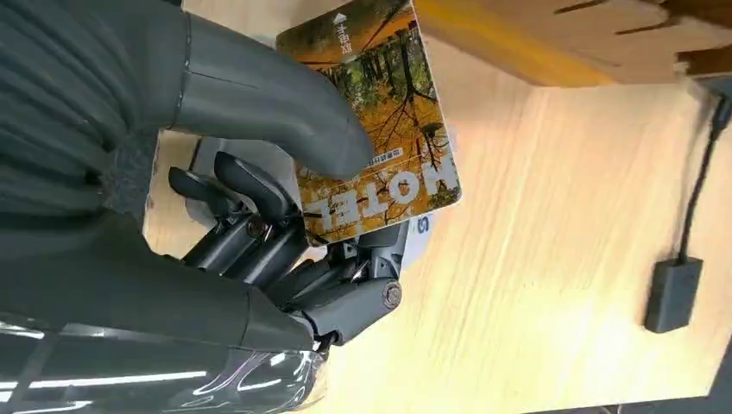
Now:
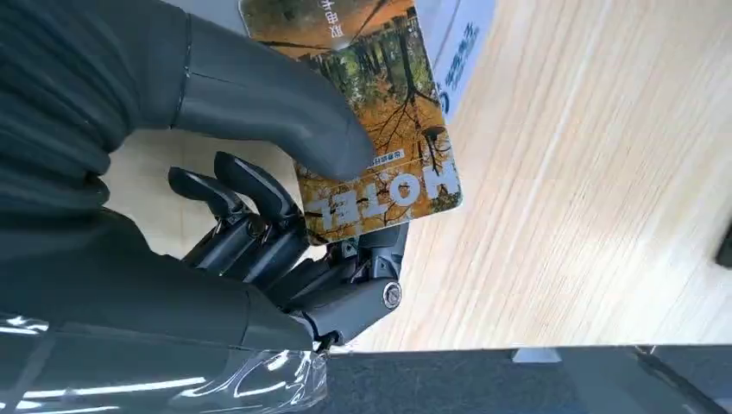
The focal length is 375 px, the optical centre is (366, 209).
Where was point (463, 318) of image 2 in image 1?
[445, 390]
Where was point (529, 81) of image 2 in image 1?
[486, 193]
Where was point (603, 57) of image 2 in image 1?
[537, 173]
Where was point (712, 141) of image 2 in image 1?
[624, 228]
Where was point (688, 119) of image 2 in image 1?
[604, 213]
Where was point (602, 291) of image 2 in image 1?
[558, 357]
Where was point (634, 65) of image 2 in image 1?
[560, 177]
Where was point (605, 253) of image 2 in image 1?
[557, 323]
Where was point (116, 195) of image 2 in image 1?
hidden
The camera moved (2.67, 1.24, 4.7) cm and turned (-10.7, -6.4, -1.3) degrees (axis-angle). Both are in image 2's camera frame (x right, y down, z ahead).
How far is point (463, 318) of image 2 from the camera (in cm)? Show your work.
Match in image 1: (445, 390)
Lens distortion: small
With the camera's turn undone = (445, 390) rotated by (10.7, 6.4, 1.3) degrees = (480, 316)
Shift in x = 480 - 463 = 17 px
Pixels from centre = 480 - 366 = 114 px
Depth = (focal length × move right - pixels from centre × move ahead) / shift = (375 × 2.67 - 114 × 4.7) / 17 = (1001.25 - 535.8) / 17 = 465.45 / 17 = 27.4 cm
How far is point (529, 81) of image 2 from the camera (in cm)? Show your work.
Match in image 1: (486, 193)
Lens distortion: small
With the camera's turn undone = (486, 193) rotated by (10.7, 6.4, 1.3) degrees = (539, 122)
Shift in y = 122 - 81 = 41 px
Pixels from centre = 122 - 209 = -87 px
Depth = (focal length × move down - pixels from centre × move ahead) / shift = (375 × 1.24 - (-87) × 4.7) / 41 = (465 - (-408.9)) / 41 = 873.9 / 41 = 21.3 cm
